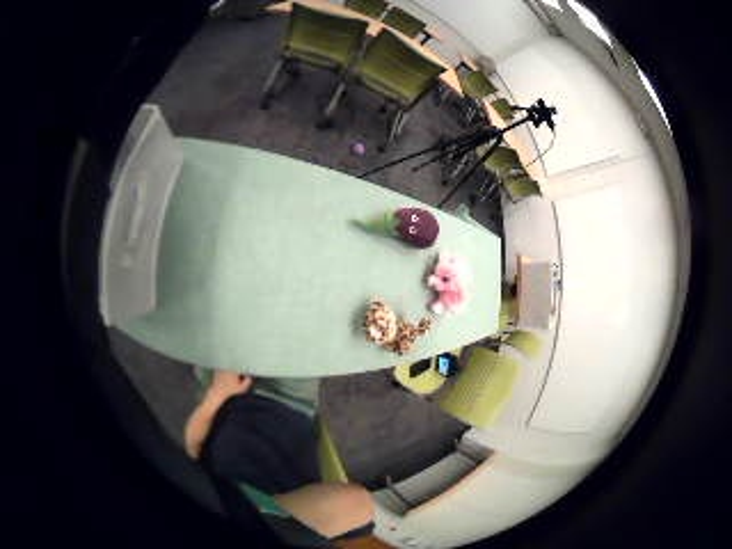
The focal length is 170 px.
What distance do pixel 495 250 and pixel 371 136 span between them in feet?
4.385

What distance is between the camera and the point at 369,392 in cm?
124.8

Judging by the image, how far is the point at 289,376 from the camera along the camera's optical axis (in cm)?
29.5

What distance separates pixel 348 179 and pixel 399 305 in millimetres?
330

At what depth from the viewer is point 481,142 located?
668 millimetres

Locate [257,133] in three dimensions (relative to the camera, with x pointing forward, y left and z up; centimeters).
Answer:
(85.0, 78.7, 89.9)

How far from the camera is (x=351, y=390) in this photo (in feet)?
3.899

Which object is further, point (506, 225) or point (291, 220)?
point (506, 225)

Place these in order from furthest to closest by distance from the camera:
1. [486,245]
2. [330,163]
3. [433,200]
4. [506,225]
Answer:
1. [506,225]
2. [433,200]
3. [330,163]
4. [486,245]

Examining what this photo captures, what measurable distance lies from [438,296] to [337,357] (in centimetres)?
32.9

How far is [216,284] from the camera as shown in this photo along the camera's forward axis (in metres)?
0.245

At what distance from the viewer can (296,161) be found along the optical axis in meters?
0.320

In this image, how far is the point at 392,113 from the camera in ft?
4.614

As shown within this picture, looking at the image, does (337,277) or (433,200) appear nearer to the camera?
(337,277)

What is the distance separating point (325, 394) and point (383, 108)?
2565mm

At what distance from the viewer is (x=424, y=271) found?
47.0 cm

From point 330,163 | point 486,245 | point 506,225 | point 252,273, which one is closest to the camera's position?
point 252,273

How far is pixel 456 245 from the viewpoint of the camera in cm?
54.4

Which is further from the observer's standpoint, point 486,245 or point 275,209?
point 486,245

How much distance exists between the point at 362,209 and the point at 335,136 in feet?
3.838

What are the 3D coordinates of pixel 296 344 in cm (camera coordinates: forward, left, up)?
(31.0, 15.1, -16.1)

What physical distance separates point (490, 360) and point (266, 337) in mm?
1214

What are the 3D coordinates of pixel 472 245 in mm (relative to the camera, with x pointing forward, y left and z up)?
(594, -380, 69)
